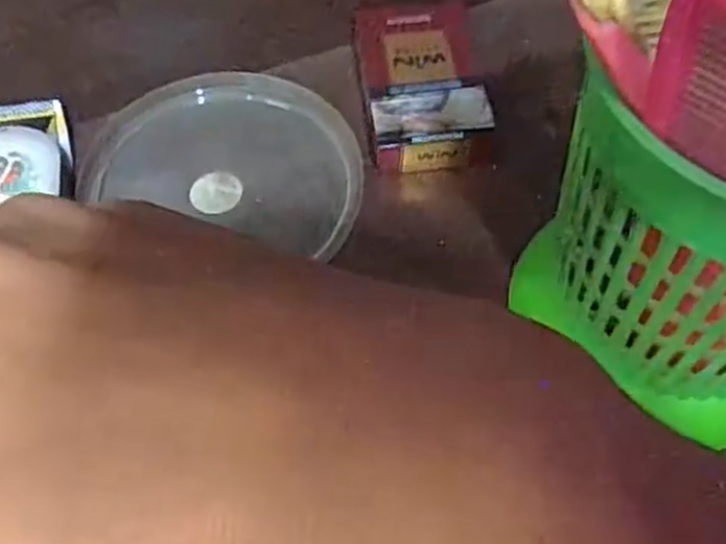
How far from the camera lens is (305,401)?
3.44 inches

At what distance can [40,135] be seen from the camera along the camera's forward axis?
1.166 feet

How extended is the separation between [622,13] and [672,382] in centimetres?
15.2

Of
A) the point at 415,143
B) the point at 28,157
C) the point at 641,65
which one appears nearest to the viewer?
the point at 641,65

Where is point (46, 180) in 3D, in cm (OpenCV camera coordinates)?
(-13.8, -4.0, 33.7)

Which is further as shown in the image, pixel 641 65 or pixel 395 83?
pixel 395 83

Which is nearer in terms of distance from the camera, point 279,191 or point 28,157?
point 28,157

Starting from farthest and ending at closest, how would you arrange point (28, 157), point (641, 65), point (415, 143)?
point (415, 143) → point (28, 157) → point (641, 65)

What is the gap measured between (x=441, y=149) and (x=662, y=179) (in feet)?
0.583

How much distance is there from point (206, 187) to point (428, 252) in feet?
0.370

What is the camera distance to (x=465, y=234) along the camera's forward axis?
36.8 cm

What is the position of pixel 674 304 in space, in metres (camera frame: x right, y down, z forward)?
(0.096, 0.010, 0.251)

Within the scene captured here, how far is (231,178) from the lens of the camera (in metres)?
0.383

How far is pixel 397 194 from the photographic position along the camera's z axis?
38.1 centimetres

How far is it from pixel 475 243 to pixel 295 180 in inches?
3.60

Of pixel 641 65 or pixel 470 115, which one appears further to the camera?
pixel 470 115

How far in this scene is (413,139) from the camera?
0.371m

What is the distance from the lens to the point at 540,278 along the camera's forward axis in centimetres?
33.4

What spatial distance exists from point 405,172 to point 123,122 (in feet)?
0.473

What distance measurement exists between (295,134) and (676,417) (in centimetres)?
20.7

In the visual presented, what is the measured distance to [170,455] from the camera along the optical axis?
0.082 metres

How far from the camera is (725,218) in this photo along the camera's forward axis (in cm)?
20.6

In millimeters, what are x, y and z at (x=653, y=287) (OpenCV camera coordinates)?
(90, 5, 251)
